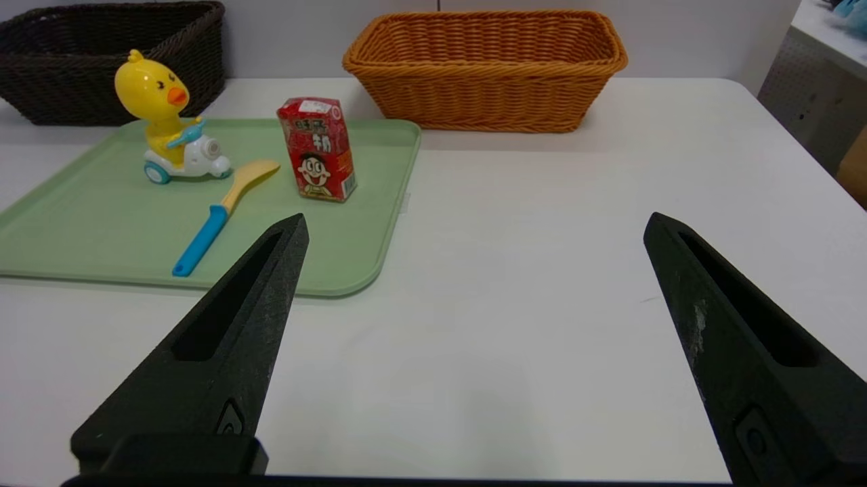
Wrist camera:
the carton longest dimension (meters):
0.09
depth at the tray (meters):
0.41
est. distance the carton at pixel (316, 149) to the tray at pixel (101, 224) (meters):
0.22
